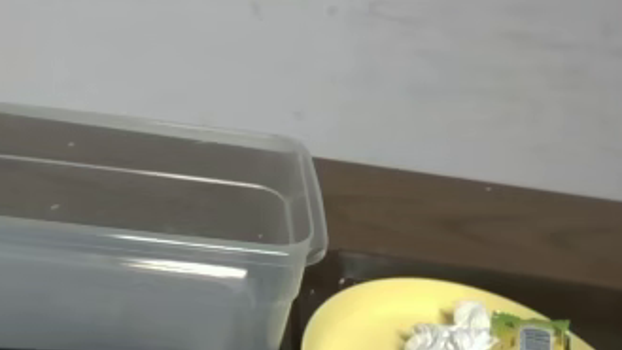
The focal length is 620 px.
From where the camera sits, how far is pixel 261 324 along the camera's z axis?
0.966ft

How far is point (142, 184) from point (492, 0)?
1.162 feet

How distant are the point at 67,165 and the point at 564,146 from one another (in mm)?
472

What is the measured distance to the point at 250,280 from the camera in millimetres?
275

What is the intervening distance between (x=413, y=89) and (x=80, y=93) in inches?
12.53

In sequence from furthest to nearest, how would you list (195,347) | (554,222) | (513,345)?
(554,222)
(513,345)
(195,347)

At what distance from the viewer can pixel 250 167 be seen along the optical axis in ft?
1.27

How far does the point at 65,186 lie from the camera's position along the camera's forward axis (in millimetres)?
392

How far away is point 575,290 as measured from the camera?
46.5cm

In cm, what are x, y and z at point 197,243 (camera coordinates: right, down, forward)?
(-5.0, 2.9, 26.2)

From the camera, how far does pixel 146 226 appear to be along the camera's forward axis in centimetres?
40.6

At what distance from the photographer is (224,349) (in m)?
0.30

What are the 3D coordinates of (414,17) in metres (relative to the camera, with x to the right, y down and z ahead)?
(0.088, -0.136, 0.577)

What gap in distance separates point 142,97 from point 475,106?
317 mm

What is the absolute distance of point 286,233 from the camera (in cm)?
33.7

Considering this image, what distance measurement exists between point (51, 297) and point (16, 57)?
1.254 ft

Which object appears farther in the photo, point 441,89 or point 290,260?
point 441,89

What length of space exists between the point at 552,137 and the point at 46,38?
49.1 centimetres

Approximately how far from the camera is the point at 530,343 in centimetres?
35.6

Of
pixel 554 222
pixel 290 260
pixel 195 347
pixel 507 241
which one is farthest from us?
pixel 554 222

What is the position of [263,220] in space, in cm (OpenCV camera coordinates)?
(-3.2, 2.9, 39.6)
